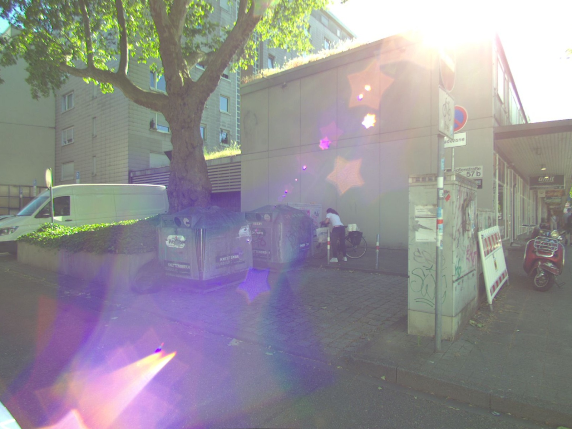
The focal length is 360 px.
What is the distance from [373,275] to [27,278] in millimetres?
8717

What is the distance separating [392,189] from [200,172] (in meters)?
6.52

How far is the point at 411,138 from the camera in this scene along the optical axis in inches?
472

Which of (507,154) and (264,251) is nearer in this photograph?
(264,251)

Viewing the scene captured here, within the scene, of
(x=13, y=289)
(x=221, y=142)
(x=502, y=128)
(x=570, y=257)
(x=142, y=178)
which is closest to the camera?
(x=570, y=257)

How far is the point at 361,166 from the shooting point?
42.7 ft

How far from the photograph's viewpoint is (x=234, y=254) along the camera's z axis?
7.12 metres

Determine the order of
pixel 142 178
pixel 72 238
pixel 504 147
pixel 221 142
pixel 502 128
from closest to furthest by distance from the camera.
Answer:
pixel 72 238 → pixel 502 128 → pixel 504 147 → pixel 142 178 → pixel 221 142

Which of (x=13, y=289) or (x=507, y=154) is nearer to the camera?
(x=13, y=289)

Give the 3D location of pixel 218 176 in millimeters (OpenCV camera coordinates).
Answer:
(-3371, -1851, 17549)

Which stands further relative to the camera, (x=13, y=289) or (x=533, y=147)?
(x=533, y=147)

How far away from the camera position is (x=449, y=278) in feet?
25.8

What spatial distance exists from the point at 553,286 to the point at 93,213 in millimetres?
13925

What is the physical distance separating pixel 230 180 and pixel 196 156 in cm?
523

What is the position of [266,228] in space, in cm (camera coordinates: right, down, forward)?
(-50, 34, 870)

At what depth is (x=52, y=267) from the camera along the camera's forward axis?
921 cm

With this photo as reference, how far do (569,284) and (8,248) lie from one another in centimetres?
1498

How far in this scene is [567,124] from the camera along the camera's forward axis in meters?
9.90

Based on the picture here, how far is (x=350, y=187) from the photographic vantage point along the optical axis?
13246 mm

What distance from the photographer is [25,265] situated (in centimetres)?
1034

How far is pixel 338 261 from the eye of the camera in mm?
9993

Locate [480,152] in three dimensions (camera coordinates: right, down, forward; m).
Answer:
(5.66, -1.77, 10.84)

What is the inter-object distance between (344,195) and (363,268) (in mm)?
4710
